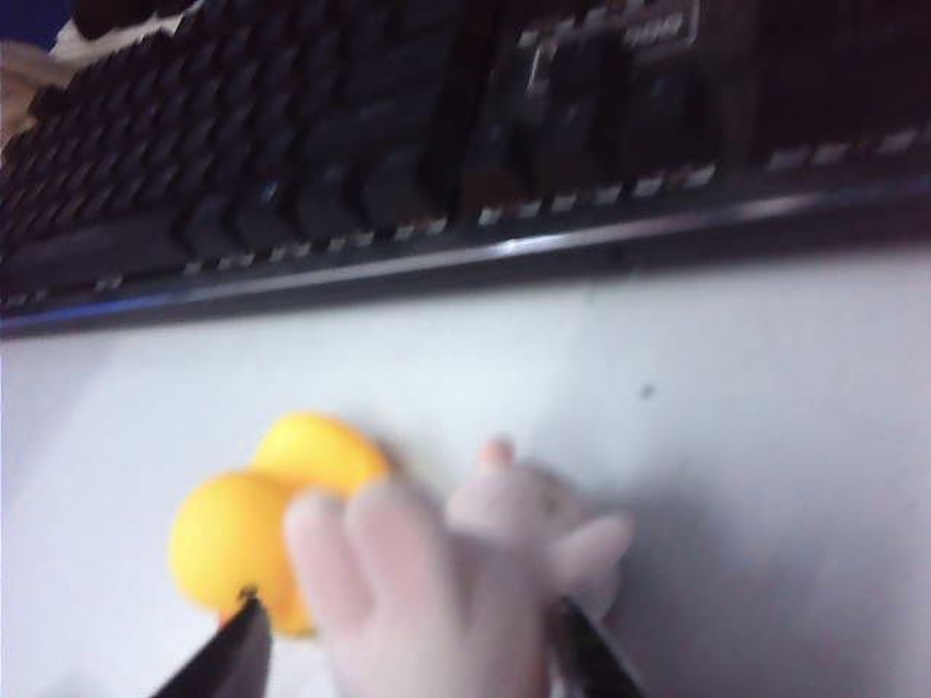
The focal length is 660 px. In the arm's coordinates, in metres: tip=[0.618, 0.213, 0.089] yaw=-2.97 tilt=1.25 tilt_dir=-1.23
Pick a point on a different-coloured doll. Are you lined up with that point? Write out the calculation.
Different-coloured doll: at (467, 575)
Where the gripper would land if it went straight down: (412, 604)
Offset right in the picture: about 0.012 m
Offset up in the picture: about 0.001 m
Picture right, in the arm's axes = (cos(yaw), sin(yaw)) = (cos(-2.97), sin(-2.97)) = (-0.985, -0.171)
Picture up, in the arm's axes = (-sin(yaw), cos(yaw)) = (0.171, -0.985)
Move = offset right * picture right + offset up * picture up = 0.012 * (-0.985, -0.171) + 0.001 * (0.171, -0.985) = (-0.012, -0.003) m
New position = tip + move = (0.618, 0.213) + (-0.012, -0.003) = (0.606, 0.210) m
Distance to move = sqrt((-0.012)^2 + (-0.003)^2) = 0.012 m
Lined up (within 0.02 m)? 0.012 < 0.02, so yes
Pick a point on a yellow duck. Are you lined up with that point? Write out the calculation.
Yellow duck: at (240, 546)
Where the gripper would land if it went straight down: (412, 604)
Offset right in the picture: about -0.044 m
Offset up in the picture: about 0.018 m
Picture right, in the arm's axes = (cos(yaw), sin(yaw)) = (cos(-2.97), sin(-2.97)) = (-0.985, -0.171)
Picture up, in the arm's axes = (-sin(yaw), cos(yaw)) = (0.171, -0.985)
Move = offset right * picture right + offset up * picture up = -0.044 * (-0.985, -0.171) + 0.018 * (0.171, -0.985) = (0.046, -0.010) m
New position = tip + move = (0.618, 0.213) + (0.046, -0.010) = (0.664, 0.203) m
Distance to move = sqrt(0.046^2 + (-0.010)^2) = 0.047 m
Lined up (within 0.02 m)? 0.047 >= 0.02, so no
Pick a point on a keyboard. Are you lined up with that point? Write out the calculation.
Keyboard: at (364, 162)
Where the gripper would land if it went straight down: (412, 604)
Offset right in the picture: about -0.025 m
Offset up in the picture: about 0.115 m
Picture right, in the arm's axes = (cos(yaw), sin(yaw)) = (cos(-2.97), sin(-2.97)) = (-0.985, -0.171)
Picture up, in the arm's axes = (-sin(yaw), cos(yaw)) = (0.171, -0.985)
Move = offset right * picture right + offset up * picture up = -0.025 * (-0.985, -0.171) + 0.115 * (0.171, -0.985) = (0.044, -0.109) m
New position = tip + move = (0.618, 0.213) + (0.044, -0.109) = (0.662, 0.104) m
Distance to move = sqrt(0.044^2 + (-0.109)^2) = 0.118 m
Lined up (within 0.02 m)? 0.118 >= 0.02, so no
